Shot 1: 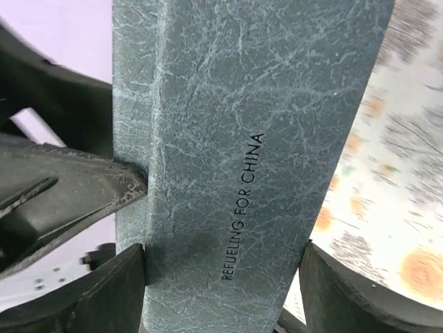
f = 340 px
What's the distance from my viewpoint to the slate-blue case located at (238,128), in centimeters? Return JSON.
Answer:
{"estimate_cm": 10.6}
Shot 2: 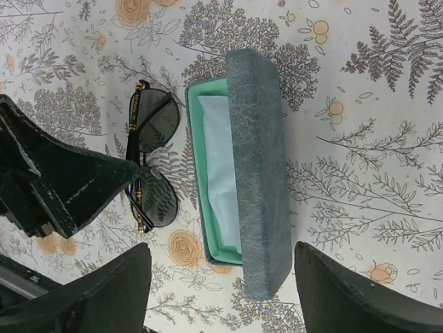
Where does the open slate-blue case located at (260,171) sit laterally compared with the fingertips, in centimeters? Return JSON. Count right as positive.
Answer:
{"right_cm": 2.4}
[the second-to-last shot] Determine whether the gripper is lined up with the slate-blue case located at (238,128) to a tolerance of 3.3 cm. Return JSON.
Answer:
{"estimate": false}
